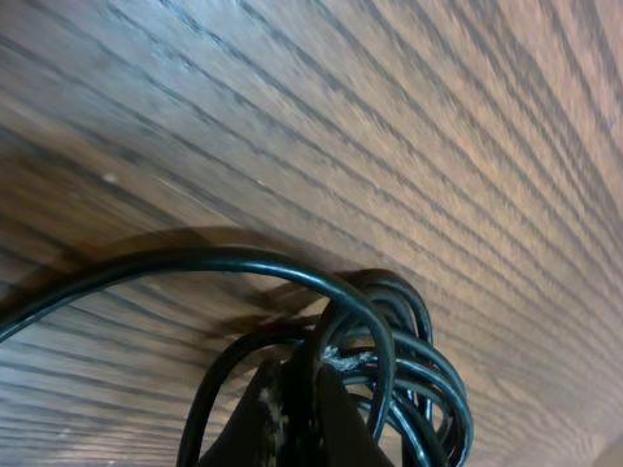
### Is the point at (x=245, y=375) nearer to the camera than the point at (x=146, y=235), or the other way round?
the point at (x=146, y=235)

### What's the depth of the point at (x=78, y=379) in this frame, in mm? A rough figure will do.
90 mm

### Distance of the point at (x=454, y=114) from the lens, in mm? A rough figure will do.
107 mm

